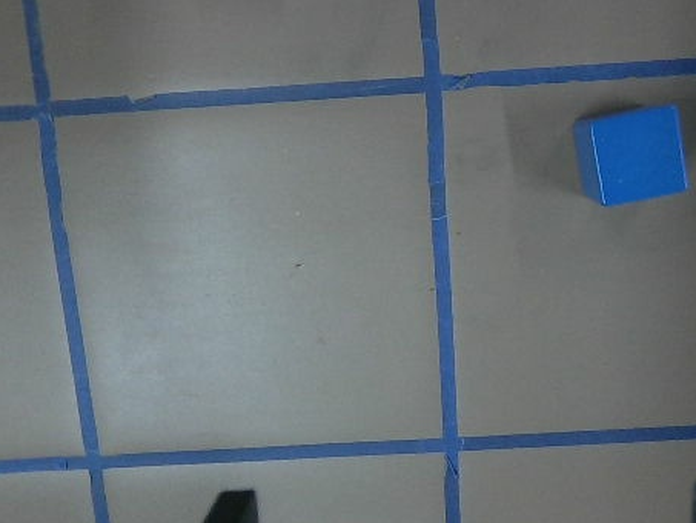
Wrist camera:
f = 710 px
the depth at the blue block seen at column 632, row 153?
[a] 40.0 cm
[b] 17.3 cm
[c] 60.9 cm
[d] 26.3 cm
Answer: [a] 40.0 cm
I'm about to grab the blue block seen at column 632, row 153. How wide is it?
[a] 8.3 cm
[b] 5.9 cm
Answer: [b] 5.9 cm
